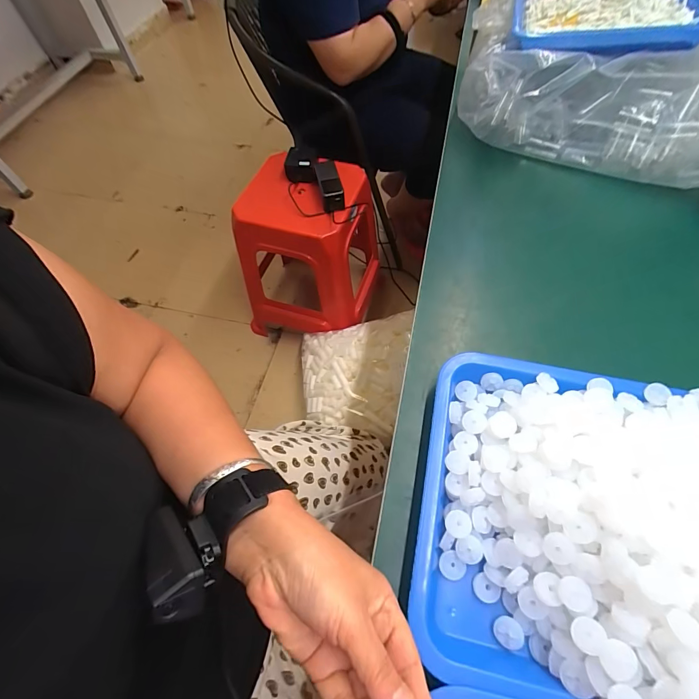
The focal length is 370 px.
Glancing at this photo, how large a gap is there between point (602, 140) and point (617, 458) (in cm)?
50.5

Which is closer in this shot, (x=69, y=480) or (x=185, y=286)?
(x=69, y=480)

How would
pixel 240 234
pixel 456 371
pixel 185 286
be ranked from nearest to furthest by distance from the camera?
1. pixel 456 371
2. pixel 240 234
3. pixel 185 286

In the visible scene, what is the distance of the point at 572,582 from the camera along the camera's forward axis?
0.256 metres

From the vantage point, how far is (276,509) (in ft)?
0.791

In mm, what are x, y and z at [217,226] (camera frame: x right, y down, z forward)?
(-613, -572, 1718)

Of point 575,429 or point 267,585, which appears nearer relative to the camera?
point 267,585

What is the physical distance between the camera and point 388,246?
4.693 feet

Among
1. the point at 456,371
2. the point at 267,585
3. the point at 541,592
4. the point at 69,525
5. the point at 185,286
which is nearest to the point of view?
the point at 69,525

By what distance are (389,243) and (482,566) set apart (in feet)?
4.169

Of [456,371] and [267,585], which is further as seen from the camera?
[456,371]

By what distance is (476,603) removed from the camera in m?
0.289

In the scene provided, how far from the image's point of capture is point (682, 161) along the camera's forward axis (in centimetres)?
50.0

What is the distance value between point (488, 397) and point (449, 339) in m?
0.084

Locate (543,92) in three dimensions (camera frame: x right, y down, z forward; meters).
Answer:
(0.269, -0.357, 0.506)

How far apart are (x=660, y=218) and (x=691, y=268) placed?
8.2cm

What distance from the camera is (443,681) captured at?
24.6 cm

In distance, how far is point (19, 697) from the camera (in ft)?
0.603

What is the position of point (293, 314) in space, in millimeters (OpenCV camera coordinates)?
(-178, -110, 1163)

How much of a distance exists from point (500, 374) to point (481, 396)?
0.031 metres

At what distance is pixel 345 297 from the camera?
1.171 m

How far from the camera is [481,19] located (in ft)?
2.432

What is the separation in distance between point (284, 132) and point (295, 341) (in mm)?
1569
